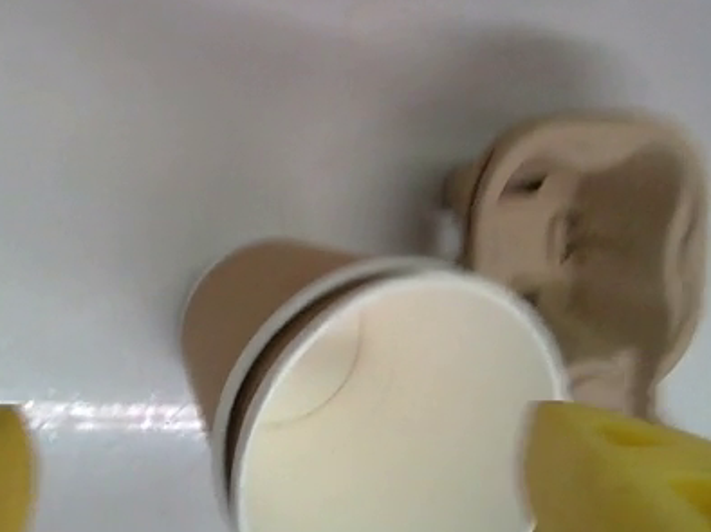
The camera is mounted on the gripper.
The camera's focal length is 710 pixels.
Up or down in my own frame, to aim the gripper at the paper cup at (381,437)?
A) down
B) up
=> A
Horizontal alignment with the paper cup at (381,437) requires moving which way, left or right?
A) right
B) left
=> A
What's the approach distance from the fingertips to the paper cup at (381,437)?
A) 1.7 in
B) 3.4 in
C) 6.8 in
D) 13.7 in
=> B
